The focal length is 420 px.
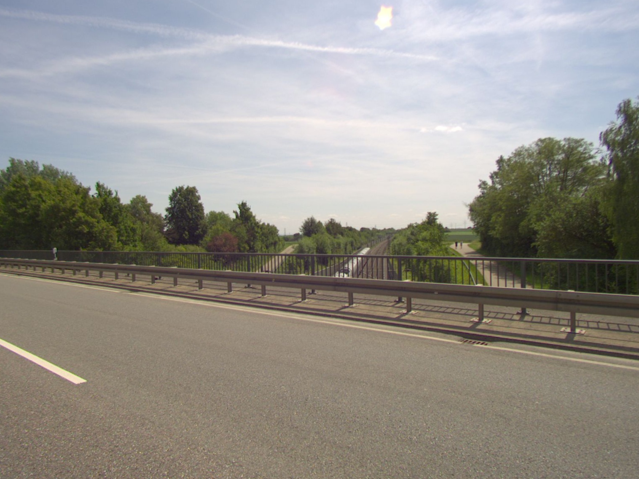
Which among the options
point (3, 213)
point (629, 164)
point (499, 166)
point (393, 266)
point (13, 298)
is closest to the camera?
point (393, 266)

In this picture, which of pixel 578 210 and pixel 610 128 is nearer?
pixel 610 128

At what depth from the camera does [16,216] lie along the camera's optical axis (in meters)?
31.8

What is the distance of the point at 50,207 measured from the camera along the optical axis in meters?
27.7

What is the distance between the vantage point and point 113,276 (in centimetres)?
1734

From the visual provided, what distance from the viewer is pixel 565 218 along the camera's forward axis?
36779 millimetres

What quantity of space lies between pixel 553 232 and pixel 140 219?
57.6 m

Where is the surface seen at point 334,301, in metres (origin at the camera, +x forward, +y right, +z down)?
(9.70, 0.32, 1.38)

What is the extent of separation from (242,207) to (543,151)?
47.9 meters

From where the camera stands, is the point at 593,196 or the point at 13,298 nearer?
the point at 13,298

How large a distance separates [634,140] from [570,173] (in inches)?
1067

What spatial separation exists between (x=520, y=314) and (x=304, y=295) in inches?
190

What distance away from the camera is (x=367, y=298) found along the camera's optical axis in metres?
9.90

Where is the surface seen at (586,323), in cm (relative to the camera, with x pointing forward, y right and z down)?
(704, 417, 128)

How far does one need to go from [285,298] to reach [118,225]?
88.6 feet

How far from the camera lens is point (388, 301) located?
957cm

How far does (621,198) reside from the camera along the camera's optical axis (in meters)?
31.3

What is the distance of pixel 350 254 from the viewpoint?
10.2 m

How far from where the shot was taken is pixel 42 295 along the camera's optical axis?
38.9ft

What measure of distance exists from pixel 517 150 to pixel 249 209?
146 feet

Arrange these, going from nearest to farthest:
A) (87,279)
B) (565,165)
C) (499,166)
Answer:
(87,279), (565,165), (499,166)

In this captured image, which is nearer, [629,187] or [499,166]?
[629,187]

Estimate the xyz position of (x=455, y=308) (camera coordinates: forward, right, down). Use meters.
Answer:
(8.68, 2.68, 1.33)
